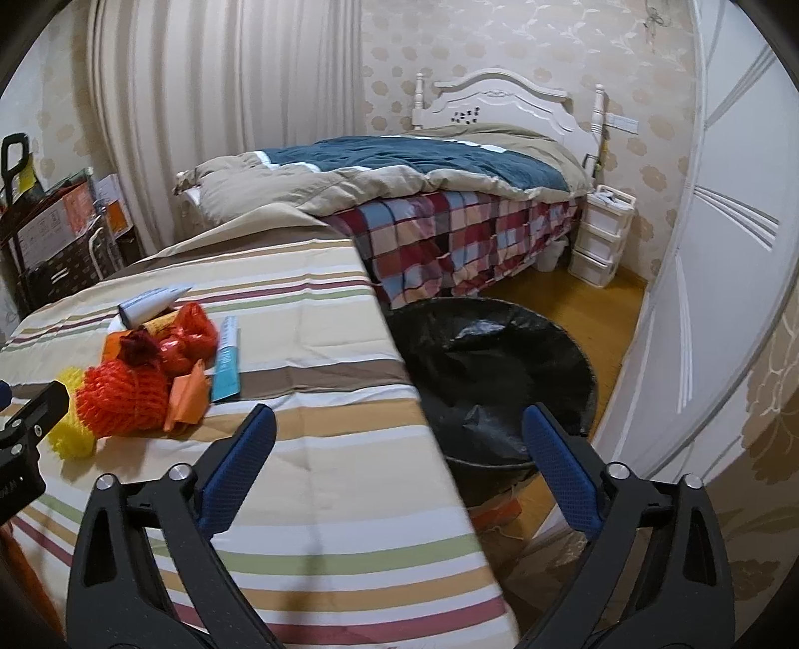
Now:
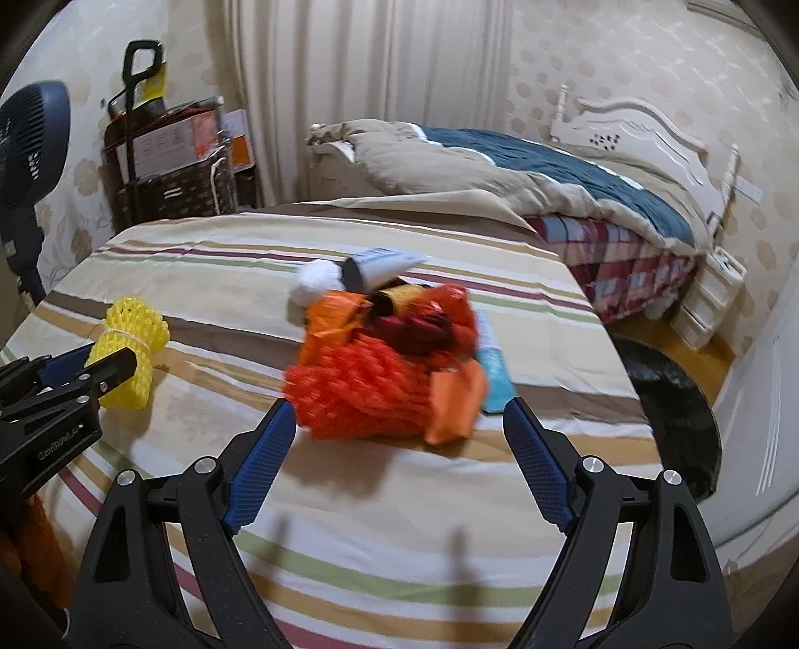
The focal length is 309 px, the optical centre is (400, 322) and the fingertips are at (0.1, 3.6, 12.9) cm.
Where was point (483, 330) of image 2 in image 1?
[225, 333]
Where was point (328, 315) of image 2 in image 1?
[108, 351]
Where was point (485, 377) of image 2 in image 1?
[213, 372]
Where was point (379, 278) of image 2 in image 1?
[144, 314]
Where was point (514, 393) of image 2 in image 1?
[237, 381]
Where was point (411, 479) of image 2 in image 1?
[158, 460]
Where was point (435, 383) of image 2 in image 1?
[175, 384]
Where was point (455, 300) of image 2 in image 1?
[185, 314]
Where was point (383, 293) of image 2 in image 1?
[143, 325]
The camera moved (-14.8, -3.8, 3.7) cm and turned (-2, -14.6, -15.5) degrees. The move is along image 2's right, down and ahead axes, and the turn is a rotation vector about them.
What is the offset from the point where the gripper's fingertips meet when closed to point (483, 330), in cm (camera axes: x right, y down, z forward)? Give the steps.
Same point in image 1: (225, 333)
Lens distortion: too large to triangulate
Depth ≈ 23.0 cm
Right of the camera = (x - centre x) × depth / focal length = (483 - 400) × 23.0 / 309 = 6.2 cm
Down from the camera = (y - centre y) × depth / focal length = (330 - 322) × 23.0 / 309 = 0.6 cm
Offset = (right, down, depth) - fingertips = (6.2, 0.6, 23.0) - (0.1, 3.6, 12.9) = (6.1, -3.0, 10.1) cm
If I closed now, would that point be between the fingertips? no
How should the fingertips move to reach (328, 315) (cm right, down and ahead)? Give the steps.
Same point in image 1: (108, 351)
Lens distortion: too large to triangulate
Depth ≈ 19.0 cm
Right of the camera = (x - centre x) × depth / focal length = (328 - 400) × 19.0 / 309 = -4.4 cm
Down from the camera = (y - centre y) × depth / focal length = (315 - 322) × 19.0 / 309 = -0.4 cm
Offset = (right, down, depth) - fingertips = (-4.4, -0.4, 19.0) - (0.1, 3.6, 12.9) = (-4.5, -4.0, 6.1) cm
If I closed now, would that point be between the fingertips? no
